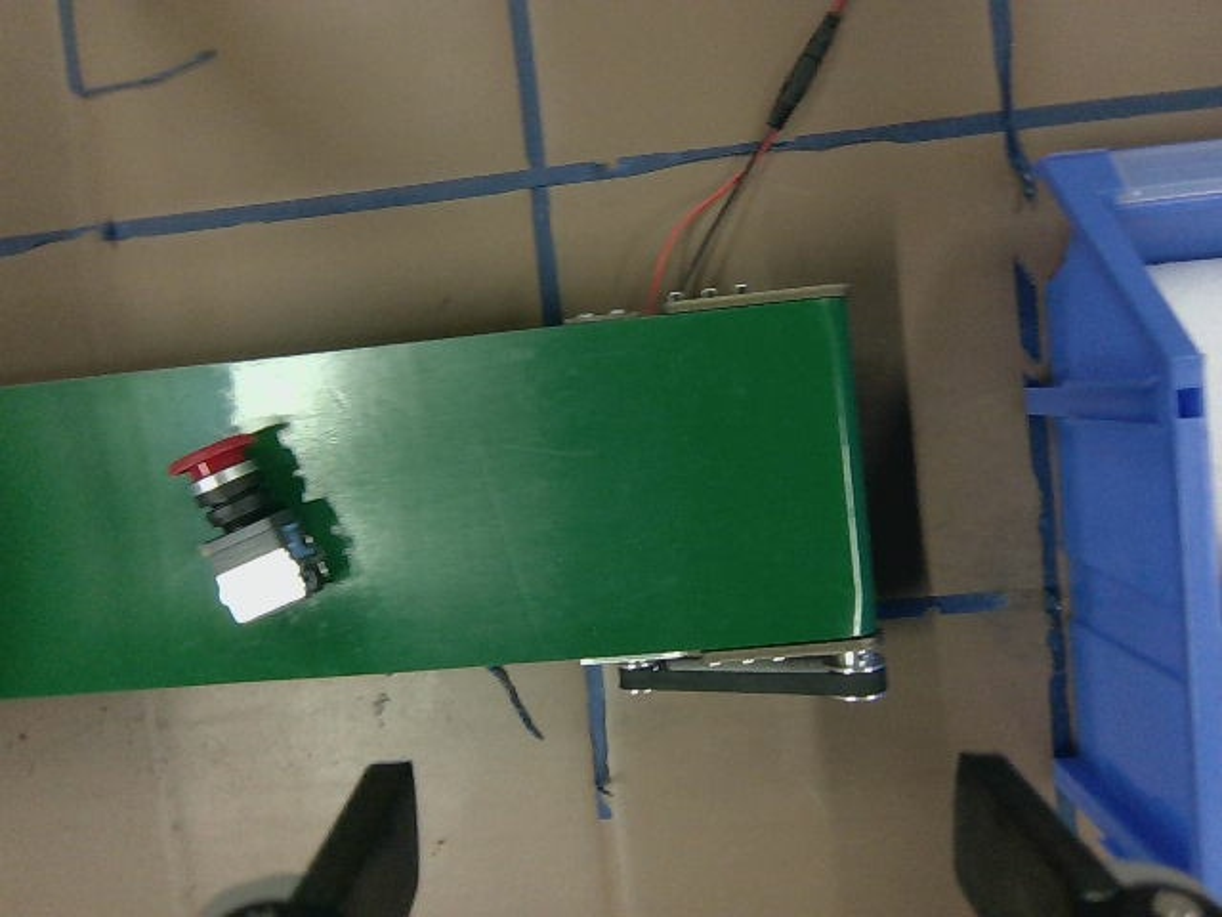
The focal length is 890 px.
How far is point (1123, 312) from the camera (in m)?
0.344
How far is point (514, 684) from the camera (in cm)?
47.4
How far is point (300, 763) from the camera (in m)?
0.486
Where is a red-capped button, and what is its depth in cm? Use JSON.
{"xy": [226, 453], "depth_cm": 39.4}
